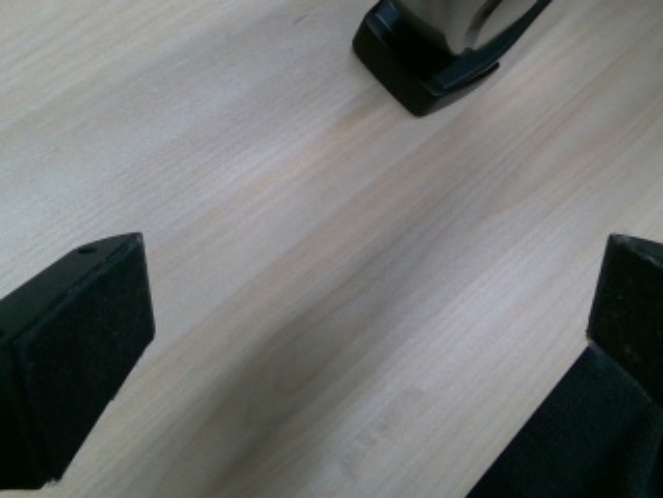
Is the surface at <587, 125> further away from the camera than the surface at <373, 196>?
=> yes
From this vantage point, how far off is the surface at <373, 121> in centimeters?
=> 18.4 cm
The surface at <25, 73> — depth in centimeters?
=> 15.8 cm
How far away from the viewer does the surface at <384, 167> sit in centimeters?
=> 18.0 cm
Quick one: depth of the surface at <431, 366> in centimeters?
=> 16.5 cm
